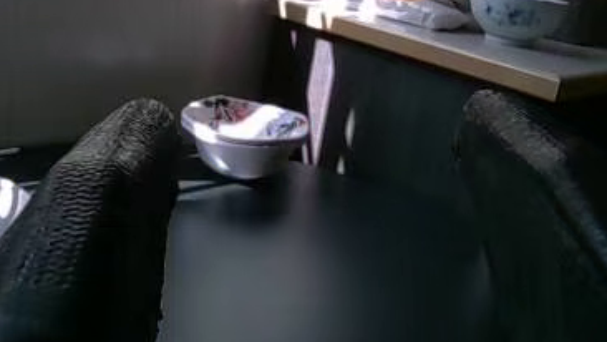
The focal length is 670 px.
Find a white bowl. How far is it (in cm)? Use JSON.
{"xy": [511, 15], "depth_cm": 78.5}
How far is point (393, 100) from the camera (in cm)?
77.8
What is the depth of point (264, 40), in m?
0.922
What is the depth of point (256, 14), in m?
0.902
